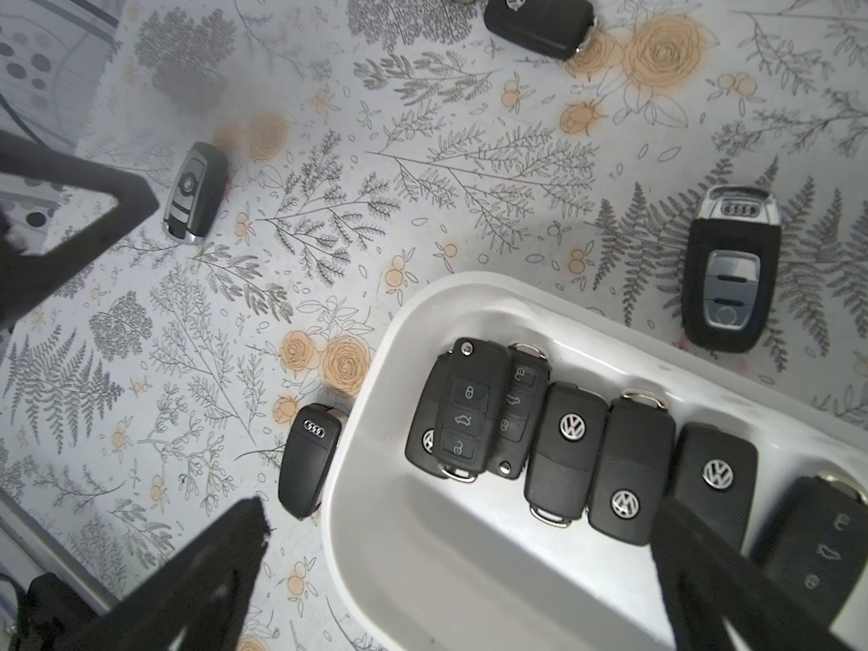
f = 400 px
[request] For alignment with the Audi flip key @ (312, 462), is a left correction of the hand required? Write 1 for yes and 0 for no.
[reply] 1
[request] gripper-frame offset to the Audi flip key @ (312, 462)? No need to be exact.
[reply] Move 9cm left, 11cm down and 12cm forward.
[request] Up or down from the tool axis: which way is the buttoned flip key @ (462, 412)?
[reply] The gripper should go down.
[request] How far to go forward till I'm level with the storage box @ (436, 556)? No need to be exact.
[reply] Roughly 8cm.
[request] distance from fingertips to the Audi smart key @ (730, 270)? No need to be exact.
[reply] The gap is 18cm.
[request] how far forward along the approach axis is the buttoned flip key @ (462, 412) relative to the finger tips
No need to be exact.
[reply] The buttoned flip key @ (462, 412): 10cm.
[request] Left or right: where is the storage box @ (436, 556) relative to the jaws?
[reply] Looks like left.
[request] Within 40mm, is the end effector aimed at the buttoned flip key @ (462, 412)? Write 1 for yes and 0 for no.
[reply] 0
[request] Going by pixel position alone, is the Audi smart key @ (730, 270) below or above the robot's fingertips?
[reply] The Audi smart key @ (730, 270) appears above the robot's fingertips in the photo.
